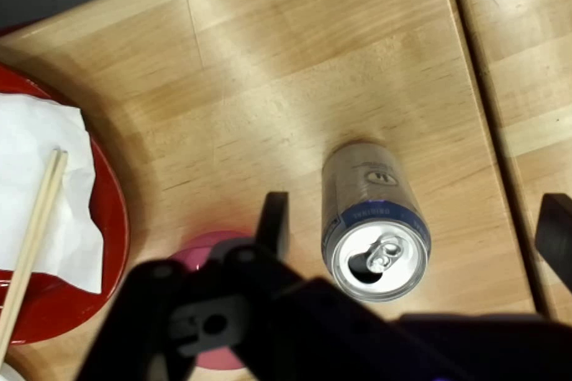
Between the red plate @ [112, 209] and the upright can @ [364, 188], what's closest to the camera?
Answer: The upright can is nearer the lens.
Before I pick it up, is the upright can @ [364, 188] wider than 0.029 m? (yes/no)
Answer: Yes.
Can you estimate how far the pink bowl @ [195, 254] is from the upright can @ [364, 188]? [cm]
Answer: I'd say 18.1 cm.
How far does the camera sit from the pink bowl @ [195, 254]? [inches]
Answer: Around 15.0 in.
